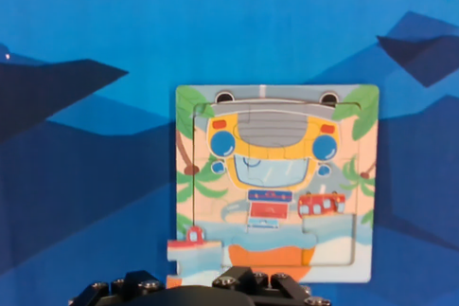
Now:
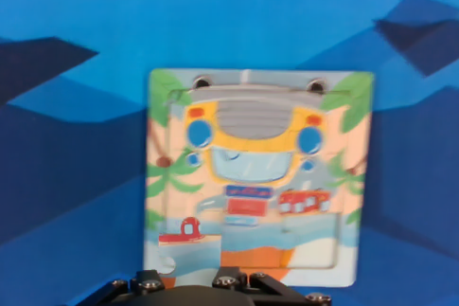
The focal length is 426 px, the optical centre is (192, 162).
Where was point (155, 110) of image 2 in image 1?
[181, 123]
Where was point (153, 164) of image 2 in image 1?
[181, 172]
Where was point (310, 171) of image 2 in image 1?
[326, 175]
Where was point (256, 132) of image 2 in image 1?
[275, 140]
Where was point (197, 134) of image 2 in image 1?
[220, 144]
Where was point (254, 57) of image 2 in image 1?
[270, 72]
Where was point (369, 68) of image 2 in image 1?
[374, 81]
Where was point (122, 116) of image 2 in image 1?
[151, 129]
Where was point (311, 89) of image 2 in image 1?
[323, 101]
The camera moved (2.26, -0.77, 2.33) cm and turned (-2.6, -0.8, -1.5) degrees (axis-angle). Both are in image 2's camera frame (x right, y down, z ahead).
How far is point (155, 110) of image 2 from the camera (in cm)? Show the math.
In image 1: (181, 123)
Lens distortion: small
Without the rotation = (181, 123) rotated by (2.6, 0.8, 1.5) degrees = (188, 103)
Shift in x = 188 - 155 = 33 px
Pixels from centre = 188 - 192 = -4 px
Depth = (focal length * move right - pixels from centre * move ahead) / shift = (426 * 2.26 - (-4) * 2.33) / 33 = (962.76 - (-9.32)) / 33 = 972.08 / 33 = 29.5 cm
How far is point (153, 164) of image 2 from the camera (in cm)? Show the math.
In image 1: (181, 172)
Lens distortion: small
Without the rotation = (181, 172) rotated by (2.6, 0.8, 1.5) degrees = (187, 152)
Shift in x = 187 - 153 = 34 px
Pixels from centre = 187 - 192 = -5 px
Depth = (focal length * move right - pixels from centre * move ahead) / shift = (426 * 2.26 - (-5) * 2.33) / 34 = (962.76 - (-11.65)) / 34 = 974.41 / 34 = 28.7 cm
